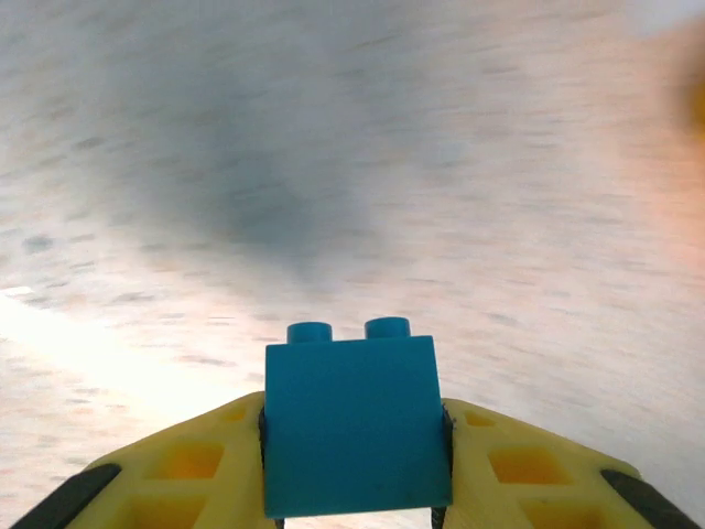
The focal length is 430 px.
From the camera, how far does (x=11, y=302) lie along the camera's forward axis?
0.11 metres

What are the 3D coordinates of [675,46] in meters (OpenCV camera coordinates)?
(0.120, -0.081, 0.158)

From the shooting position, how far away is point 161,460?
2.51 inches

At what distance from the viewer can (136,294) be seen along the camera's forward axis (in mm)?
120

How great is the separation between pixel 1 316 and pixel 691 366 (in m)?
0.31

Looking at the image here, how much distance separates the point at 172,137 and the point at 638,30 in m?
0.16

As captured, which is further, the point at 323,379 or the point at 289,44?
the point at 289,44

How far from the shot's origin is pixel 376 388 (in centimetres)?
8.0

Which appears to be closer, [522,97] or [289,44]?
[289,44]

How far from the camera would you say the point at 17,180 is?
0.10 m

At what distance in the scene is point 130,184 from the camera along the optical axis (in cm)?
11.1

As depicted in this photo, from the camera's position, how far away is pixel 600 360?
0.668ft

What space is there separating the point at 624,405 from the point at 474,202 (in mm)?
156

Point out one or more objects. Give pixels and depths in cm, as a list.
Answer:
- small blue two-stud plastic brick (353, 424): 7.7 cm

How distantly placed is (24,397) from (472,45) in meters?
0.17

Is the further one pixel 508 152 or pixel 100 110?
pixel 508 152

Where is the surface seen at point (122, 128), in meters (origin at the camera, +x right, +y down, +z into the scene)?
(-0.058, -0.034, 0.106)

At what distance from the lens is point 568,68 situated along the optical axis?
0.478ft
